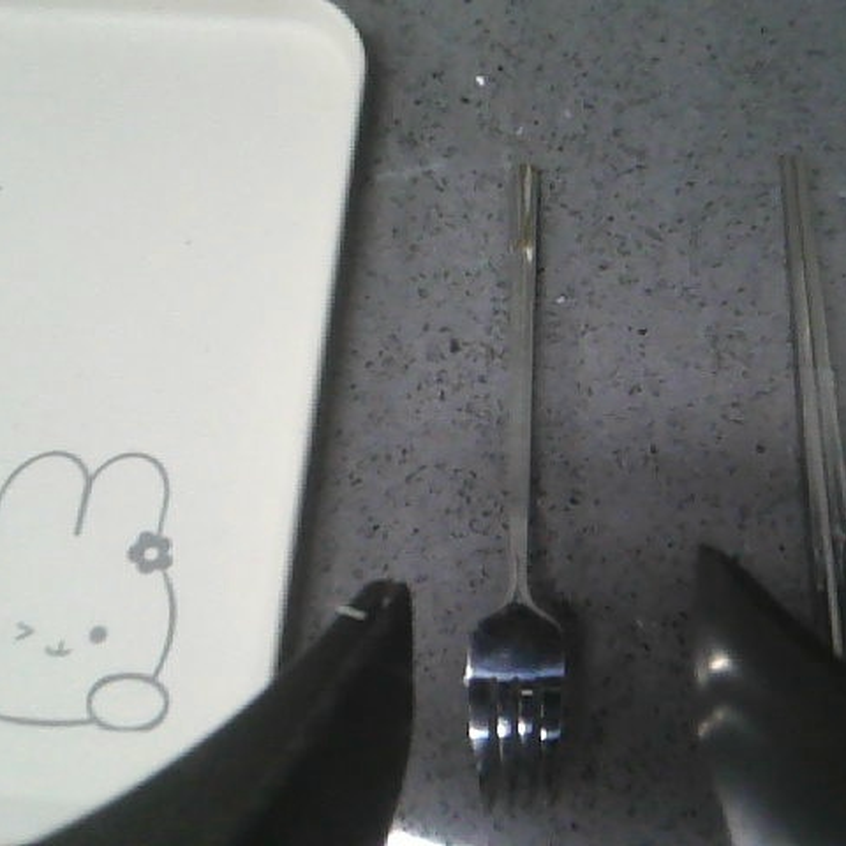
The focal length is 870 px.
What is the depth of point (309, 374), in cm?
24.9
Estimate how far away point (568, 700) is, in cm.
22.6
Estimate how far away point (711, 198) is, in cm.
27.6
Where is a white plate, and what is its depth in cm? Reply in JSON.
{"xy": [168, 141], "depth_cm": 27.9}
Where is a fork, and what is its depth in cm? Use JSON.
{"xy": [517, 653], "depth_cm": 22.1}
